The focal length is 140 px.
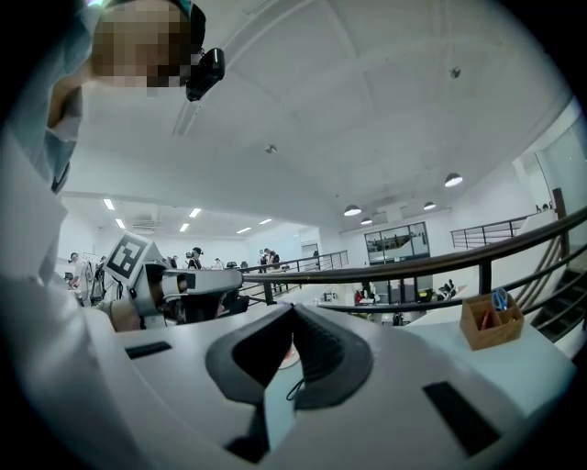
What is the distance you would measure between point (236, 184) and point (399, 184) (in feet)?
19.10

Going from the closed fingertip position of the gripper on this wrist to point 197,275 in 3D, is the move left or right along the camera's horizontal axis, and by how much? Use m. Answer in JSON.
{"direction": "left", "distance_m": 0.116}

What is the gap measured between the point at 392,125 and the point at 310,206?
339.0 cm

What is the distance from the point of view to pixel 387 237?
6.49 meters

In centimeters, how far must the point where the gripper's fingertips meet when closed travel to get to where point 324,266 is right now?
595.2

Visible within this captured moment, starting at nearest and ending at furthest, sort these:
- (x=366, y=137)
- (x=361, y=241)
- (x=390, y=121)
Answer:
(x=390, y=121)
(x=366, y=137)
(x=361, y=241)

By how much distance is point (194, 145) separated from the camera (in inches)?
77.28

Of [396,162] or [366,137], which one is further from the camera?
[396,162]

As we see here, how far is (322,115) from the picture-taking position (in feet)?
7.14

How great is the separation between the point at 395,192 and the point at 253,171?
5851 mm

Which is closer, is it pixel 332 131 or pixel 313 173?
pixel 332 131

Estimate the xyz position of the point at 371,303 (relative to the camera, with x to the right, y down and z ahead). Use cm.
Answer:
(411.0, 373.3, 657.4)

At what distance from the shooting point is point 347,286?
23.893 feet

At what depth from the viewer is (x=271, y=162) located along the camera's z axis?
3.33 m

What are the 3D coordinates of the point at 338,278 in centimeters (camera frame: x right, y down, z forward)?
(24.3, 24.5, 74.3)

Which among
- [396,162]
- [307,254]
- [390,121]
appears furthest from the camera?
[307,254]

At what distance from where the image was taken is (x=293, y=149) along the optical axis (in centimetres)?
300.5

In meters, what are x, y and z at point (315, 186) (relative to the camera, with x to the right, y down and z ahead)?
(0.701, -1.707, 4.660)

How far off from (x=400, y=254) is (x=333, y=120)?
6989 mm

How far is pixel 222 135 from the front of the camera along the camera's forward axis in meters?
2.21

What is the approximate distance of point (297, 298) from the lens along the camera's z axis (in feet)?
10.85

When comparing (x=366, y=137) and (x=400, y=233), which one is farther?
(x=400, y=233)

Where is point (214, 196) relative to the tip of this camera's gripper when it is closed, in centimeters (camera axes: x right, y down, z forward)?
(-155.7, -78.8, 225.1)

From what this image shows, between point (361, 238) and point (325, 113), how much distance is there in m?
6.17

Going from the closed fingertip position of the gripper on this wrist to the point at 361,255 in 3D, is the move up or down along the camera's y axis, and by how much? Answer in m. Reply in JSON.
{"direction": "down", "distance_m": 1.037}

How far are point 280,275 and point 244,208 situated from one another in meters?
2.30

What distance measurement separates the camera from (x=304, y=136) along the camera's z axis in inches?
105.07
